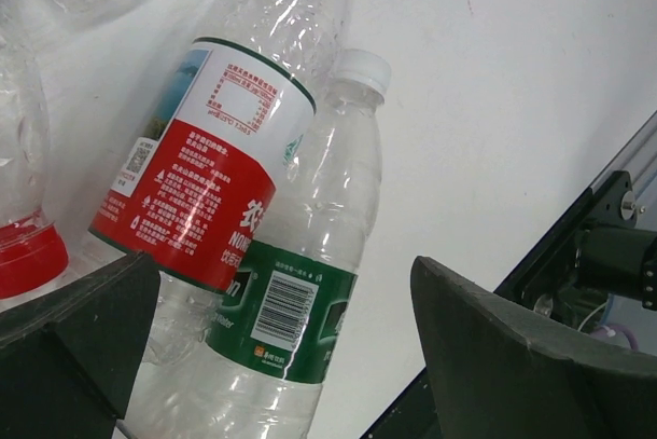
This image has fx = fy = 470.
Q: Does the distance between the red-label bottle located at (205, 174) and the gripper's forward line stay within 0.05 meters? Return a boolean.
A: true
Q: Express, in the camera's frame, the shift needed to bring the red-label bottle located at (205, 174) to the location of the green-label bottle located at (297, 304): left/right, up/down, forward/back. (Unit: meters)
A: right by 0.035 meters, down by 0.056 meters, forward by 0.033 meters
